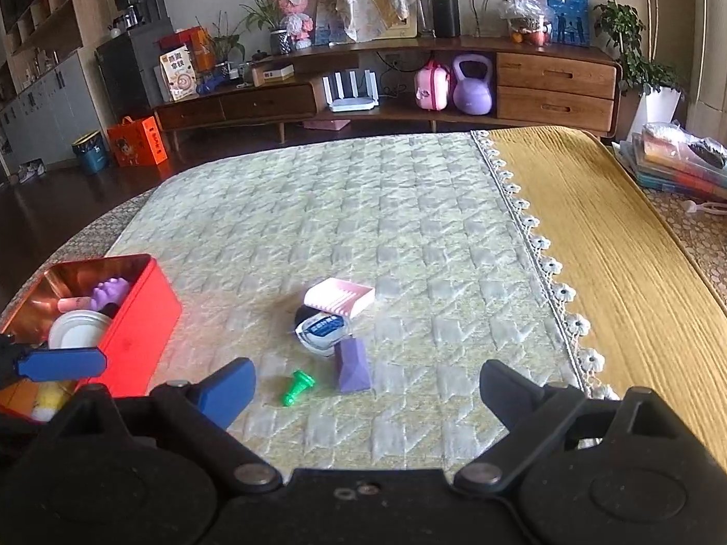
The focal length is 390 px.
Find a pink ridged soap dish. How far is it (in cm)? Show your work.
Position in the image: (340, 298)
Endpoints: (309, 289), (369, 305)
Apparent size = sqrt((369 - 309)^2 + (305 - 289)^2) = 62 px
True size: about 5.0 cm
Depth = focal length * true size / apparent size = 390 * 5.0 / 62 = 31.5 cm
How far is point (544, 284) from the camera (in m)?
0.306
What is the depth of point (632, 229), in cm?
34.5
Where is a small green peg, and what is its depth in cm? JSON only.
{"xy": [298, 387], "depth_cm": 25.1}
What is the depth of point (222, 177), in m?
0.534
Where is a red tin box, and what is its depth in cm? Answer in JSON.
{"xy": [135, 334], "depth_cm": 26.6}
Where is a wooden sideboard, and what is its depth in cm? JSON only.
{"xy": [557, 76], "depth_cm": 125.5}
